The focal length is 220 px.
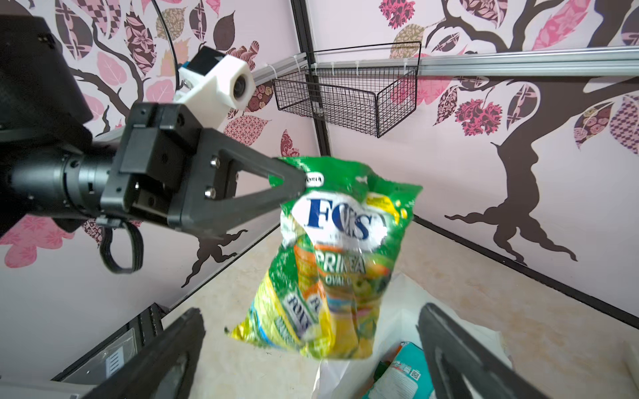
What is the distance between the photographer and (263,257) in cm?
71.3

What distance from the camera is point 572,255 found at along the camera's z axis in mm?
471

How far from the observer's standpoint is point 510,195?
509 mm

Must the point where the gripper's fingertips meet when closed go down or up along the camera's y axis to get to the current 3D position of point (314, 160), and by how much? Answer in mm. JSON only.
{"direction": "up", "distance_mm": 71}

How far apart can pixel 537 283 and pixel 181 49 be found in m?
0.945

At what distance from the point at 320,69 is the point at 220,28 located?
0.965 ft

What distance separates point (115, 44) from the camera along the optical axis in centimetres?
45.3

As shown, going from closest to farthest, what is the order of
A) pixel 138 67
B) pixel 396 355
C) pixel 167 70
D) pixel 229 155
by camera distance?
pixel 229 155 → pixel 396 355 → pixel 138 67 → pixel 167 70

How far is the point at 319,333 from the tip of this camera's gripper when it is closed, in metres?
0.078

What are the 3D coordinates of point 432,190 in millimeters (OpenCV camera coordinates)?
(354, 2, 647)

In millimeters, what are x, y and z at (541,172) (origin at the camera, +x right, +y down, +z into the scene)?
(464, -32, 448)

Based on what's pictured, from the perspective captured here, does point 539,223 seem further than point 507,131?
Yes

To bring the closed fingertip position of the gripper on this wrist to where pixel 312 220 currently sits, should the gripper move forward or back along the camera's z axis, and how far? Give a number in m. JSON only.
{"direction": "forward", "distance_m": 0.056}

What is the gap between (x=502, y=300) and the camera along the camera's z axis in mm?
481

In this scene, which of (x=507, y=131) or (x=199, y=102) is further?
(x=507, y=131)

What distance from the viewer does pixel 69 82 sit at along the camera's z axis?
0.147m

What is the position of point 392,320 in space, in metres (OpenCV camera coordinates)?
(0.129, 0.194, 0.351)

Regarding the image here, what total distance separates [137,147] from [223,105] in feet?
0.286

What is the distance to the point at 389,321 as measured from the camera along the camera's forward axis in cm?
34.5

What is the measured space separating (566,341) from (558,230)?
0.197 meters

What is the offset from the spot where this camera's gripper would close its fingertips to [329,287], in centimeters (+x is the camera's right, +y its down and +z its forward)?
(1.3, 0.9, 5.0)

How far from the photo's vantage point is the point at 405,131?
24.47 inches

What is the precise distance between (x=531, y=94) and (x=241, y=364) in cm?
76.5

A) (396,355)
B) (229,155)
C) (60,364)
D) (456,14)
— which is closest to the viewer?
(229,155)

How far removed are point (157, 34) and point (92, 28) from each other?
109mm

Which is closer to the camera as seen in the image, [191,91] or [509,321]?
[191,91]

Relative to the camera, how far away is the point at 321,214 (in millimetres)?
150
